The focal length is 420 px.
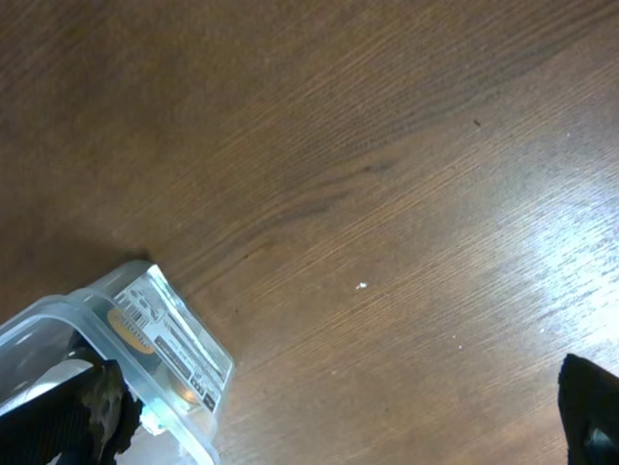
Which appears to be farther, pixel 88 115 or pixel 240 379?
pixel 240 379

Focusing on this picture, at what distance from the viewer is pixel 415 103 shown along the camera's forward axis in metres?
0.259

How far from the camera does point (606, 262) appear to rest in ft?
0.908

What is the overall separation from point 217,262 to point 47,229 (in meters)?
0.122

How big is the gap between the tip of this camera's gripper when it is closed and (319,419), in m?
0.259

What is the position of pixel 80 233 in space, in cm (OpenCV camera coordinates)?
(-16.0, 0.0, 29.9)

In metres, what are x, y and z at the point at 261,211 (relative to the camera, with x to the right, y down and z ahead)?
(-0.032, -0.014, 0.285)

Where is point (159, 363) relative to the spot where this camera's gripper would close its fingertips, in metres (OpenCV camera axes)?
(-0.087, 0.038, 0.140)

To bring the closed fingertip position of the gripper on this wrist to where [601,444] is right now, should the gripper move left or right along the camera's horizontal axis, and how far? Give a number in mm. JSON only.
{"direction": "right", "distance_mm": 51}

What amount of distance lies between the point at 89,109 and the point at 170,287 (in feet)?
0.423

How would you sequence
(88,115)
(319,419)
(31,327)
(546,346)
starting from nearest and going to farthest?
1. (31,327)
2. (88,115)
3. (546,346)
4. (319,419)

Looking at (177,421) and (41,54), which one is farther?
(41,54)

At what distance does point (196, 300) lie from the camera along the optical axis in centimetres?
30.7

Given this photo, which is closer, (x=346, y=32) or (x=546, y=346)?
(x=346, y=32)

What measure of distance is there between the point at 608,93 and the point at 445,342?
0.194m

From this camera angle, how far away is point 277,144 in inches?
10.71

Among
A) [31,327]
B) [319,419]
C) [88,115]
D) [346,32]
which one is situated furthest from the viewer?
[319,419]

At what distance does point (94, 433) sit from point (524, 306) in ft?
0.938

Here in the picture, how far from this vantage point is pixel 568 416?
83 mm

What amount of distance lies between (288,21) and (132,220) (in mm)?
167

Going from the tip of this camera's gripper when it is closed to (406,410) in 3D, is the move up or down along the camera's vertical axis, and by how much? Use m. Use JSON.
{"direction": "down", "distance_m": 0.103}

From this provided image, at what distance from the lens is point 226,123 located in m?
0.271

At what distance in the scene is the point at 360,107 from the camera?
0.859 ft

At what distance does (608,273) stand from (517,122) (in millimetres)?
125

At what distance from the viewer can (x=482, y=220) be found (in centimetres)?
27.5

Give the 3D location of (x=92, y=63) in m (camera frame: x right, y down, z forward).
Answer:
(-0.137, -0.106, 0.267)

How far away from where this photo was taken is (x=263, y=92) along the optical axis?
0.264 metres
